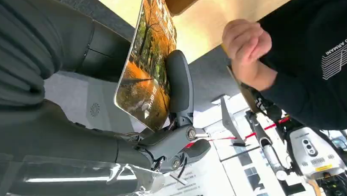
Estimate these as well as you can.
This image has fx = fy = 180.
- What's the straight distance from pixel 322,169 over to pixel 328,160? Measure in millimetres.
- 81 millimetres.
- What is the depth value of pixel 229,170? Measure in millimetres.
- 5324 millimetres.
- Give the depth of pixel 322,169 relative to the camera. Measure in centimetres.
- 137.1 centimetres.
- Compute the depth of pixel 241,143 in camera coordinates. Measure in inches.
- 124.9 inches.
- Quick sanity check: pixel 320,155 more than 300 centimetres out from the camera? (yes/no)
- No.
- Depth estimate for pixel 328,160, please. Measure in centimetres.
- 136.5 centimetres.
